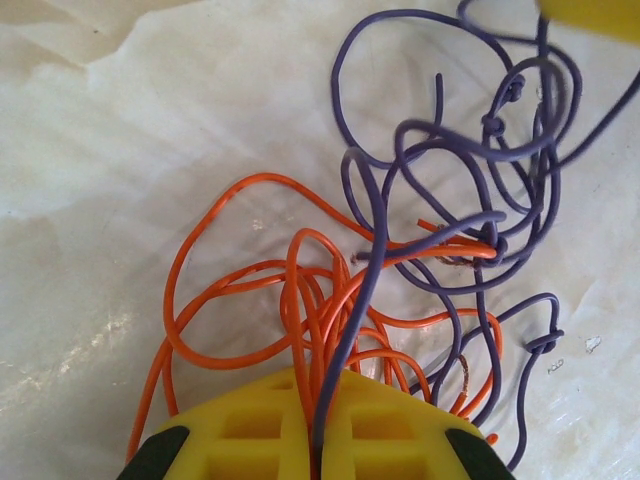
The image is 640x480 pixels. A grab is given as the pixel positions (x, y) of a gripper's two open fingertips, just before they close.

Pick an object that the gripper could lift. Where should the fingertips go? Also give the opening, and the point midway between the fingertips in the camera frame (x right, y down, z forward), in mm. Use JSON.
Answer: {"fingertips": [[488, 106], [491, 205]], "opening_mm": 29, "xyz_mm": [51, -25, 113]}

